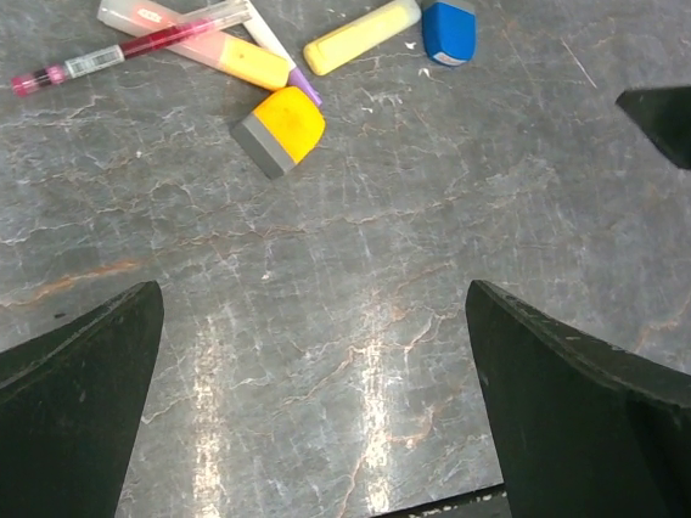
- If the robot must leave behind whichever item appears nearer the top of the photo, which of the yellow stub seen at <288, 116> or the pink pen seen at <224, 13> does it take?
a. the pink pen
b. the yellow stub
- b.
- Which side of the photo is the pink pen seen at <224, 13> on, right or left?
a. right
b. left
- b.
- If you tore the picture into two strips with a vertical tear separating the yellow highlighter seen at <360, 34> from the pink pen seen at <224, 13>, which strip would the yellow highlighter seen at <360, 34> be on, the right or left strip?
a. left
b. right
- b.
